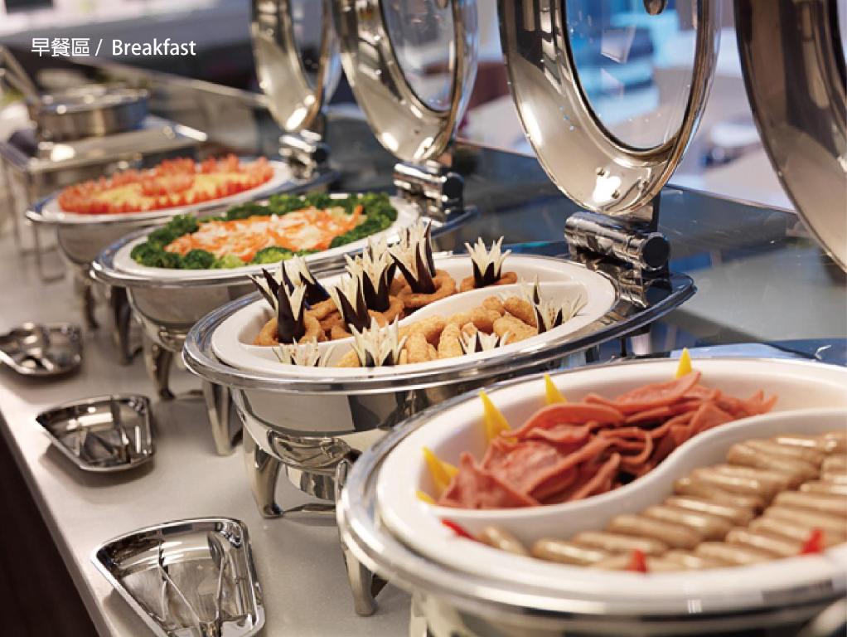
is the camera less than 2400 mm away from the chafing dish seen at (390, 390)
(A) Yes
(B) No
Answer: A
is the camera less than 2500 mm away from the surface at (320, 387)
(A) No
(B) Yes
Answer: B
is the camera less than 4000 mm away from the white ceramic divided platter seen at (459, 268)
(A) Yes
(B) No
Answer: A
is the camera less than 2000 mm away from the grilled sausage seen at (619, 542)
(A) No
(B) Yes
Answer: B
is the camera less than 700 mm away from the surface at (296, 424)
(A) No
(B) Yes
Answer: A
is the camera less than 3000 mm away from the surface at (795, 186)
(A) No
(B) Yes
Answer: B
